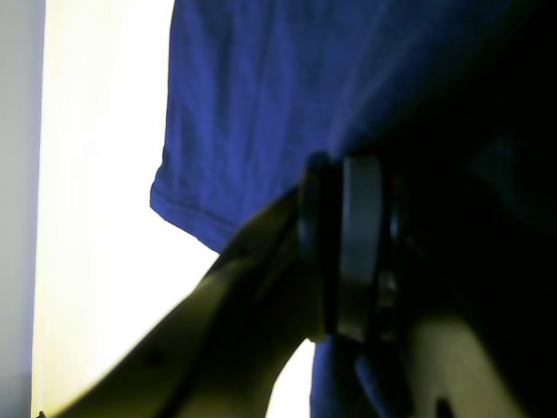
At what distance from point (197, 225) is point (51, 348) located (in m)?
0.411

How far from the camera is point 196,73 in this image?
0.289 meters

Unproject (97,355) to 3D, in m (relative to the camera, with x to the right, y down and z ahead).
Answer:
(-0.180, 0.148, 0.481)

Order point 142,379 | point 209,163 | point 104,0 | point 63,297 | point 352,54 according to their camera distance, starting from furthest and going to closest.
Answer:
point 63,297 > point 104,0 > point 209,163 > point 352,54 > point 142,379

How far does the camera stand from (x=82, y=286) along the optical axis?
1.623 feet

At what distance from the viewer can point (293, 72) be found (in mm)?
221

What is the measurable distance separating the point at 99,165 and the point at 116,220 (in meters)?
0.058

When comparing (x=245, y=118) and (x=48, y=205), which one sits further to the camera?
(x=48, y=205)

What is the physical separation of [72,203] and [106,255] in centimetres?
9.3

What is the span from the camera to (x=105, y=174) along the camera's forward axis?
425mm

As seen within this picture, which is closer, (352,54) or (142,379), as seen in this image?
(142,379)

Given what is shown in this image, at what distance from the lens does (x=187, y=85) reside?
0.299 metres

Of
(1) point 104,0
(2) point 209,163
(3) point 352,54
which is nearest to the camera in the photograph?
(3) point 352,54

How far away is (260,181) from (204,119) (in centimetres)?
6.6

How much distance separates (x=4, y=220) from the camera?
22.14 inches

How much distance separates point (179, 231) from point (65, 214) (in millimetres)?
237

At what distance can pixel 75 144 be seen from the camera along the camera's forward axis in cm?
47.3

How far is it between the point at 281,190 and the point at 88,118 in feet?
0.935

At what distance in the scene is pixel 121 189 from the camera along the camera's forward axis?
1.318 ft

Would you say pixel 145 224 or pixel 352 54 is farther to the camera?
pixel 145 224

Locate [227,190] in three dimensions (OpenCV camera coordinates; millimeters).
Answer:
(-30, -12, 274)

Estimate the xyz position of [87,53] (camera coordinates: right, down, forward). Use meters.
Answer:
(-0.174, -0.146, 0.430)

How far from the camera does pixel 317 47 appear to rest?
0.207 m
